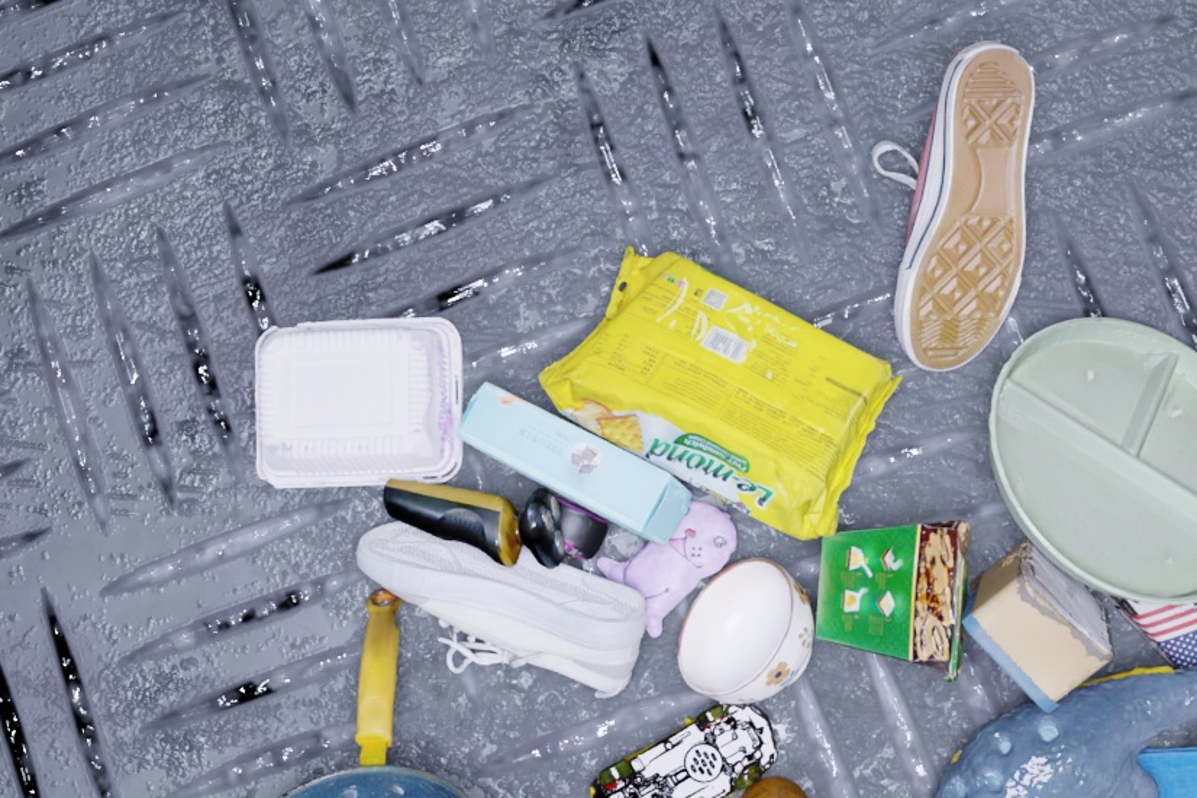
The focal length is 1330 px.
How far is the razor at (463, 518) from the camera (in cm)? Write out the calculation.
Edges: (389, 515), (560, 528)
True size parallel to the image plane ~ 13.2 cm
Size in pixels = sqrt((560 - 389)**2 + (528 - 515)**2) = 171 px
Depth = focal length * true size / size in pixels = 1330 * 13.2 / 171 = 102.7 cm
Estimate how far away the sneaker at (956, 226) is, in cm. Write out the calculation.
Edges: (991, 42), (947, 370)
True size parallel to the image plane ~ 25.2 cm
Size in pixels = sqrt((991 - 947)**2 + (370 - 42)**2) = 331 px
Depth = focal length * true size / size in pixels = 1330 * 25.2 / 331 = 101.3 cm
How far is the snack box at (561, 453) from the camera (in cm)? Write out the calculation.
Edges: (463, 408), (683, 518)
True size parallel to the image plane ~ 18.8 cm
Size in pixels = sqrt((683 - 463)**2 + (518 - 408)**2) = 246 px
Depth = focal length * true size / size in pixels = 1330 * 18.8 / 246 = 101.6 cm
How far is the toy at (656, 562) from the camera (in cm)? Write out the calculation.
Edges: (633, 589), (728, 513)
True size parallel to the image plane ~ 9.5 cm
Size in pixels = sqrt((728 - 633)**2 + (589 - 513)**2) = 122 px
Depth = focal length * true size / size in pixels = 1330 * 9.5 / 122 = 103.6 cm
